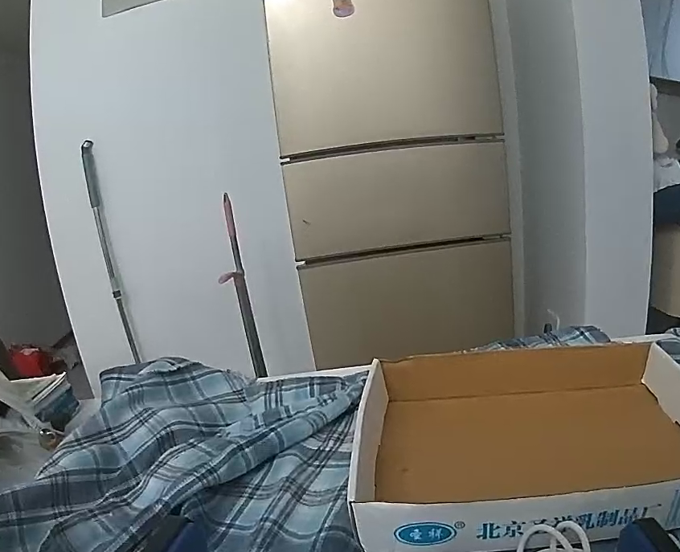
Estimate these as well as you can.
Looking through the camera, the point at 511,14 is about 1478 mm away.
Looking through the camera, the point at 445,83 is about 1074 mm away.
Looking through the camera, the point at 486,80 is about 1074 mm away.
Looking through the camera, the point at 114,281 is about 1641 mm away.
